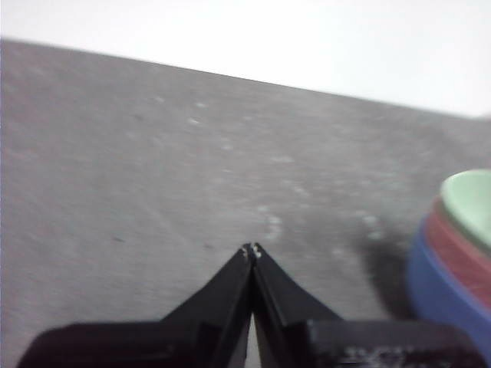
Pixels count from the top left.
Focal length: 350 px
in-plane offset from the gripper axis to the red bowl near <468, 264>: Right 0.137 meters, then down 0.053 meters.
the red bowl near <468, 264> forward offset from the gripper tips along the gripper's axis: 0.075 meters.
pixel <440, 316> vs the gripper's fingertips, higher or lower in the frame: Lower.
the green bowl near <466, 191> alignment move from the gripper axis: Right 0.178 meters, then down 0.035 meters.
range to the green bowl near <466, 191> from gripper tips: 0.239 meters.
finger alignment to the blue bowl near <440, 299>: Right 0.127 meters, then down 0.083 meters.
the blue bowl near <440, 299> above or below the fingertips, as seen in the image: Below.
